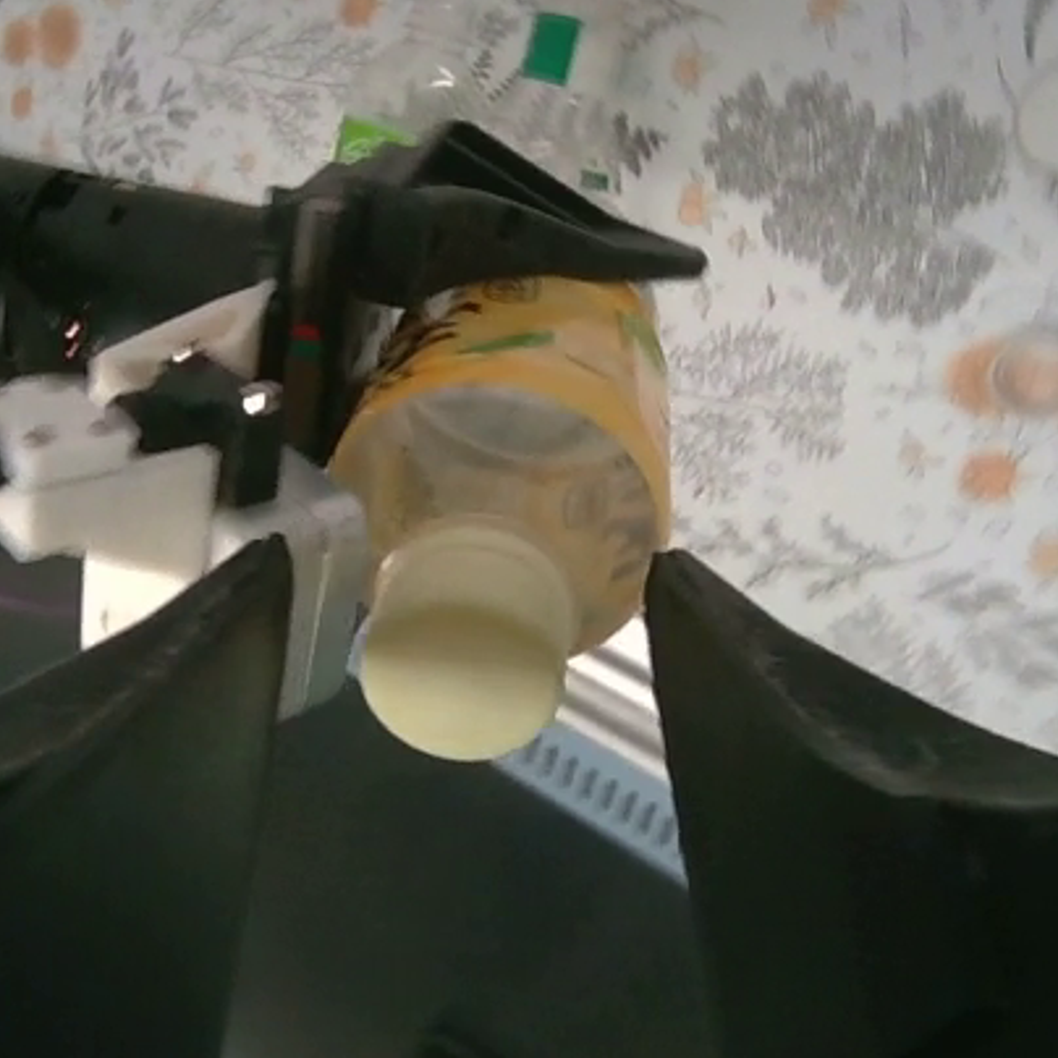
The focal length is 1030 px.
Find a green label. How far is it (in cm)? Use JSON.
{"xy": [538, 56], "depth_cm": 42.6}
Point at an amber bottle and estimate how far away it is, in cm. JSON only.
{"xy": [511, 422], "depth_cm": 17.1}
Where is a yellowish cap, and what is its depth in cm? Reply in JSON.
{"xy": [462, 640], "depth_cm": 14.2}
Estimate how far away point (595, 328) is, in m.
0.211
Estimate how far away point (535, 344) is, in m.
0.188
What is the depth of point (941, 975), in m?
0.060
